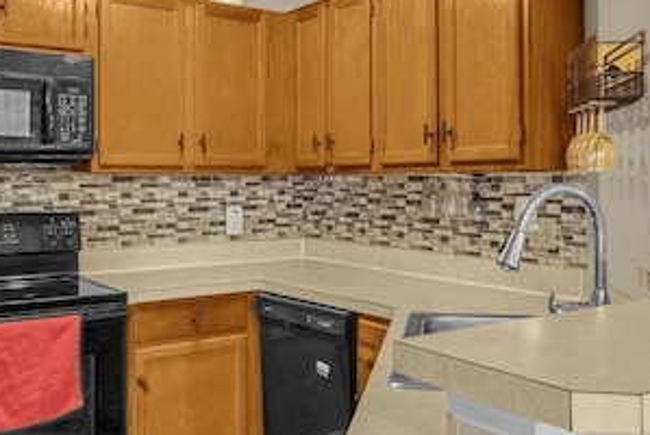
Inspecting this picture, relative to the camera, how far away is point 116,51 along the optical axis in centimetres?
295

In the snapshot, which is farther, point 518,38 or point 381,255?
point 381,255

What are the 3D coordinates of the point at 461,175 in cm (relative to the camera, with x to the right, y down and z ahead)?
(58, -18, 297)

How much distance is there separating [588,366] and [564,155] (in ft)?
5.97

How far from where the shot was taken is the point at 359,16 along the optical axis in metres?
3.01

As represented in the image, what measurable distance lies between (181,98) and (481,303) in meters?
1.59

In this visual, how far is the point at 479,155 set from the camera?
2483 millimetres

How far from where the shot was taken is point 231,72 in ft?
10.8

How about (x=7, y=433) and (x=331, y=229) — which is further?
(x=331, y=229)

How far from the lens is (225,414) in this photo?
3.01 meters

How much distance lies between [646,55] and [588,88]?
10.8 inches

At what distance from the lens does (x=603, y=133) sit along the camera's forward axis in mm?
1948

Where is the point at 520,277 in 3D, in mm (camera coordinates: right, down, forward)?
(749, 224, 2685)

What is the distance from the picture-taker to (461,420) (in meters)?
0.86

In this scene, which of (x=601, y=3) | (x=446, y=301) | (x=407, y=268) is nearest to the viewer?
(x=601, y=3)

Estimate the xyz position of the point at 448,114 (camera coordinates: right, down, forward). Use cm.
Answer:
(47, -39, 261)

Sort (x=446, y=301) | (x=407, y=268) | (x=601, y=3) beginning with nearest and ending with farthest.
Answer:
(x=601, y=3) → (x=446, y=301) → (x=407, y=268)

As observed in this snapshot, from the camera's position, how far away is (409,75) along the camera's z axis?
2.77 metres

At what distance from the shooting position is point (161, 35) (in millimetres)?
3072

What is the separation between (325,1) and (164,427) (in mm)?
1967

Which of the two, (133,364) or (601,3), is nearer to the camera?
(601,3)

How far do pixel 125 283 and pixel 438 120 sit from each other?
1503mm

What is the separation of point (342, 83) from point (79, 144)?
1152mm
